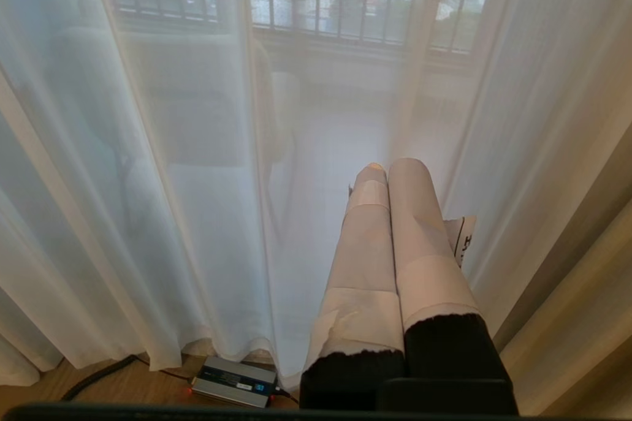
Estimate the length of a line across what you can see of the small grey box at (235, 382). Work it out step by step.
Physical size ≈ 22.6 cm
Opposite edges: (197, 373), (274, 392)
Apparent size = √((274 − 197)² + (392 − 373)²) = 79 px
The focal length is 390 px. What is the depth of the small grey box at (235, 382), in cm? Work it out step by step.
Distance from the camera = focal length × physical size / apparent size = 390 × 22.6 / 79 = 111.6 cm
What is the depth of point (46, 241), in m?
0.74
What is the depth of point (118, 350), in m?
1.05
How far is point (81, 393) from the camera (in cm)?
104.3
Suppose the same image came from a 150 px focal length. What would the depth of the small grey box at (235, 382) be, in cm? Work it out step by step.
Distance from the camera = focal length × physical size / apparent size = 150 × 22.6 / 79 = 42.9 cm
